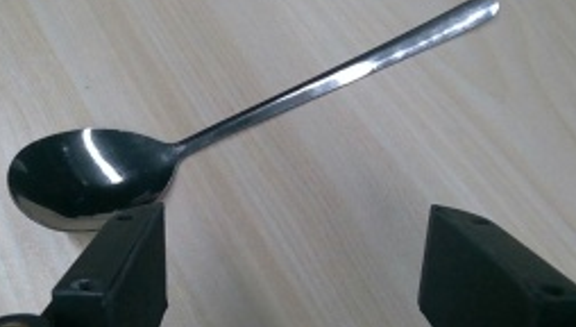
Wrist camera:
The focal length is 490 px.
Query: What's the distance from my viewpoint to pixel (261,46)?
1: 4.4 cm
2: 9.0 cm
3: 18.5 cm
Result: 3: 18.5 cm
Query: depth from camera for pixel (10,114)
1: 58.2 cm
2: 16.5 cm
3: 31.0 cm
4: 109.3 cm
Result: 2: 16.5 cm
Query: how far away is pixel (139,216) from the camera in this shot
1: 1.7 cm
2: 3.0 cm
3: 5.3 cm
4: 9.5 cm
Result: 4: 9.5 cm
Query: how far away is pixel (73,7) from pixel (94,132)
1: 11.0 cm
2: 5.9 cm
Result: 2: 5.9 cm
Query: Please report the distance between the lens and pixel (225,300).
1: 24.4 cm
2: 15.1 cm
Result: 2: 15.1 cm
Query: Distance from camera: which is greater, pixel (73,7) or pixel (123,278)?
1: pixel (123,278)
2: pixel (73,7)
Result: 2: pixel (73,7)
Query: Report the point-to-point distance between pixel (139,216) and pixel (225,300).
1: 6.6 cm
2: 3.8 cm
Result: 1: 6.6 cm
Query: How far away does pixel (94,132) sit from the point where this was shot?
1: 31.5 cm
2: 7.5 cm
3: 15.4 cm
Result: 3: 15.4 cm
